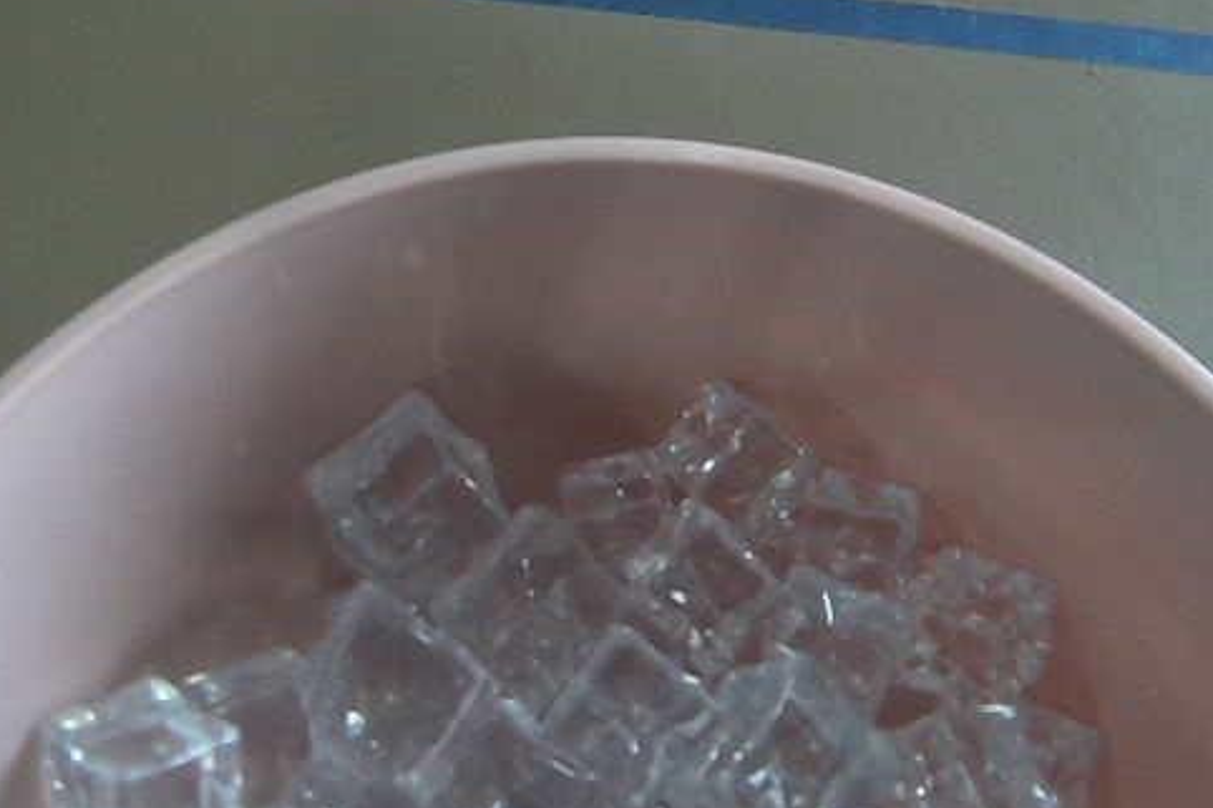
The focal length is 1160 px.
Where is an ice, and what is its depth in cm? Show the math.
Location: (408, 497)
Endpoints: (340, 552), (479, 448)
Apparent span = sqrt((479 - 340)**2 + (552 - 448)**2) = 174 px
Real span ~ 2.8 cm
Distance from the camera = focal length * real span / apparent span = 1160 * 2.8 / 174 = 18.7 cm
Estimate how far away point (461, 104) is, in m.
0.258
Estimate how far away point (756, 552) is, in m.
0.192
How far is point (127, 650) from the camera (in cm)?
18.0
